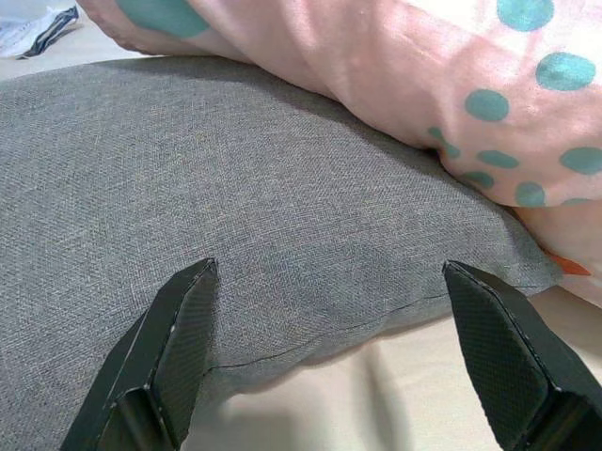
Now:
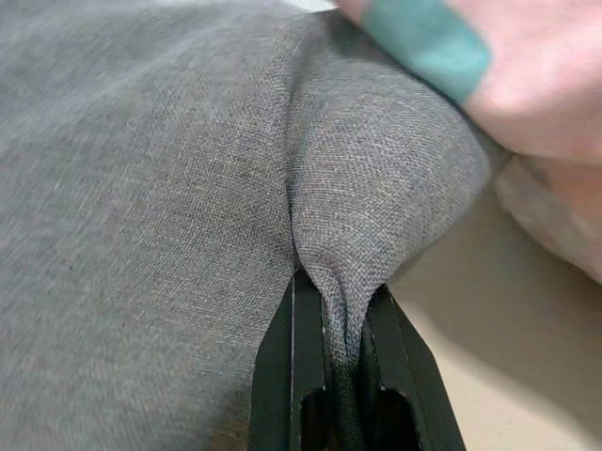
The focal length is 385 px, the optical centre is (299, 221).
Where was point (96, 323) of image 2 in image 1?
out of view
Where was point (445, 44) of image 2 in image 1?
out of view
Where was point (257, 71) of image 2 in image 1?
out of view
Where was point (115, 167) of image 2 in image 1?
out of view
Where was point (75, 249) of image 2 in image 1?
out of view
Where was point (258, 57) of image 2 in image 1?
out of view
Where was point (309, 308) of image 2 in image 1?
on the gripper
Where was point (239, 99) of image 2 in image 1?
out of view
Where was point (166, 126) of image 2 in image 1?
out of view
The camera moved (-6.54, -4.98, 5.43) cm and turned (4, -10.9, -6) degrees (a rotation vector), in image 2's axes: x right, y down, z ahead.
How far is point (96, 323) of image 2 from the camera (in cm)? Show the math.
In image 1: out of view, so can't triangulate
Estimated depth ≈ 9.0 cm
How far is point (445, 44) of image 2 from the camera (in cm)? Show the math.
In image 1: out of view, so can't triangulate
Estimated depth ≈ 11.5 cm
